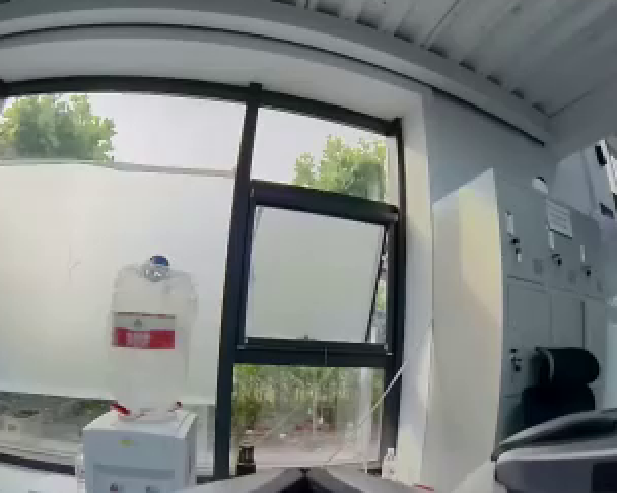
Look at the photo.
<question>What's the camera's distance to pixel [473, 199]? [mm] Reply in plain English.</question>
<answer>The camera is separated from pixel [473, 199] by 1283 millimeters.</answer>
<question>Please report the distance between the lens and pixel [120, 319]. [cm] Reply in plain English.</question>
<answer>The z-distance from the camera to pixel [120, 319] is 78.6 centimeters.</answer>
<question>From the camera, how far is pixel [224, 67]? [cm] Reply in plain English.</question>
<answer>The range from the camera to pixel [224, 67] is 172.6 centimeters.</answer>
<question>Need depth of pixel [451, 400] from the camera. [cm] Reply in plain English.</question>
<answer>In camera coordinates, pixel [451, 400] has a depth of 112.1 centimeters.</answer>
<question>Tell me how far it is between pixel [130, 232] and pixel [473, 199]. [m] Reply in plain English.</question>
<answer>The distance from pixel [130, 232] to pixel [473, 199] is 1.655 meters.</answer>
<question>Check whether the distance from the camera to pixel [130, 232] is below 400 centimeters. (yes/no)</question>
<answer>Yes</answer>
